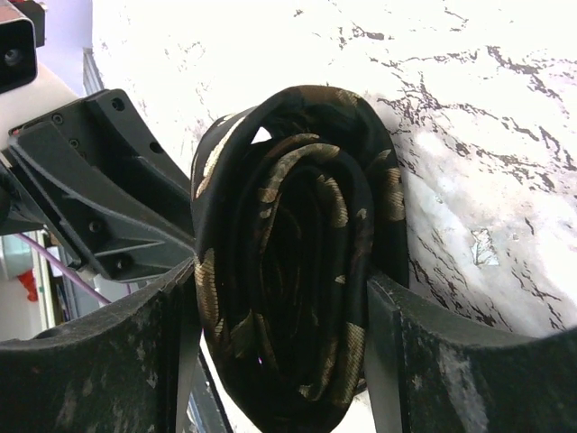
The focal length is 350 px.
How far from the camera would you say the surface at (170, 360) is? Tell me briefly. The camera is separated from the surface at (170, 360) by 10.4 cm.
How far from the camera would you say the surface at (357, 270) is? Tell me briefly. The camera is separated from the surface at (357, 270) by 11.8 cm.
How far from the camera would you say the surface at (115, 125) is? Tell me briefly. The camera is separated from the surface at (115, 125) by 20.4 cm.
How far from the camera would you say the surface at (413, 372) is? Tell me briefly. The camera is separated from the surface at (413, 372) by 7.3 cm.
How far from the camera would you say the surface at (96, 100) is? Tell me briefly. The camera is separated from the surface at (96, 100) by 20.0 cm.
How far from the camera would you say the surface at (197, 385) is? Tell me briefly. The camera is separated from the surface at (197, 385) by 35.7 cm.
